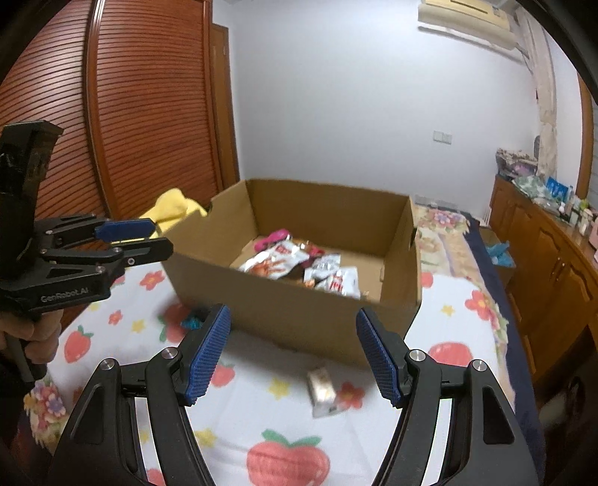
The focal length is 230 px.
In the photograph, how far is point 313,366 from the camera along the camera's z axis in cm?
23.8

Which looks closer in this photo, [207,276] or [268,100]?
[207,276]

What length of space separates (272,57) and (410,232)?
85.01 inches

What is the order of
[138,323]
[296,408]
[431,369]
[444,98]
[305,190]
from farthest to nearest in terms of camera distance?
[444,98] → [305,190] → [138,323] → [296,408] → [431,369]

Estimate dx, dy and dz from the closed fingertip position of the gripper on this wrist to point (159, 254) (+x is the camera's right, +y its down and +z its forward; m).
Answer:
(-0.102, -0.032, 0.024)

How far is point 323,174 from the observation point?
2.039m

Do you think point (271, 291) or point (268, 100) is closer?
point (271, 291)

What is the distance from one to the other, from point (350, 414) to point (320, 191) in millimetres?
330

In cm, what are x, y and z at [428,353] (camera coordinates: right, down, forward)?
(17.0, 13.2, 23.0)

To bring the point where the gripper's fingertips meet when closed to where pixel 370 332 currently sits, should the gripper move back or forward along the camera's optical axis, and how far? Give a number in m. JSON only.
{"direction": "back", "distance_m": 0.037}

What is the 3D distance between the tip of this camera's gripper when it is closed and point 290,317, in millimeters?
90

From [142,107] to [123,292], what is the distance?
0.807 meters

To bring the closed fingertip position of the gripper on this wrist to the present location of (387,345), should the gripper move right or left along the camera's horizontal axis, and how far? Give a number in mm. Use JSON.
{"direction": "right", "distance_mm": 36}

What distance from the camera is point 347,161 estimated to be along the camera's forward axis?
189.0 centimetres

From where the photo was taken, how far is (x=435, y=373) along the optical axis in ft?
0.199

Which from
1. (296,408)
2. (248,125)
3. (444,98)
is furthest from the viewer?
(248,125)

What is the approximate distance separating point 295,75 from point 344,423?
7.197 feet

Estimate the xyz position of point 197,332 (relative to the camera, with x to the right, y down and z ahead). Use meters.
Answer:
(-0.041, 0.036, 0.088)

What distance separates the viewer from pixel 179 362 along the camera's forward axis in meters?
0.070

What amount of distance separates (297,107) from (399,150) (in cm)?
95.5

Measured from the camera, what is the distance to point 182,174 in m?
1.007

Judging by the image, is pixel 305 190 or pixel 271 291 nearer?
pixel 271 291

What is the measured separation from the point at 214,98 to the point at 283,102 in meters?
0.949

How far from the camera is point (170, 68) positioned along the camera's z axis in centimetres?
71.2

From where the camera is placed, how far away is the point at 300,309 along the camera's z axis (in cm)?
20.0

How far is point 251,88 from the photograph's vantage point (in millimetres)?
1789

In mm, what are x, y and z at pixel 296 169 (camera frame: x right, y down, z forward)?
(34, -747, 2106)
